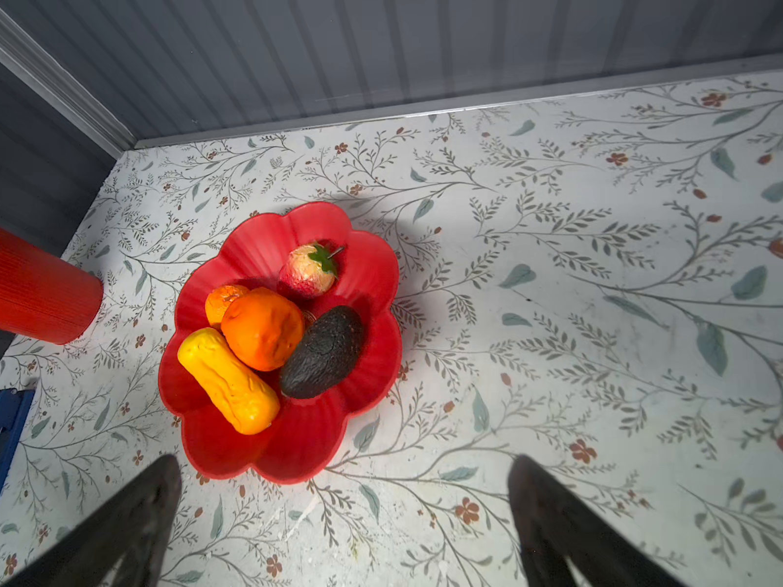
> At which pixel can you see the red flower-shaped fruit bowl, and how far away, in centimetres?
(248,238), 37.6 cm
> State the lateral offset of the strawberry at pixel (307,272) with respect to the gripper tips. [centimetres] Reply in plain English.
To be in line with the strawberry at pixel (307,272), the fingertips should slide 3.4 cm left.
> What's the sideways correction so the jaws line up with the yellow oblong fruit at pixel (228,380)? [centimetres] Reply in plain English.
Laterally, the yellow oblong fruit at pixel (228,380) lies away from the gripper tips by 10.2 cm left.
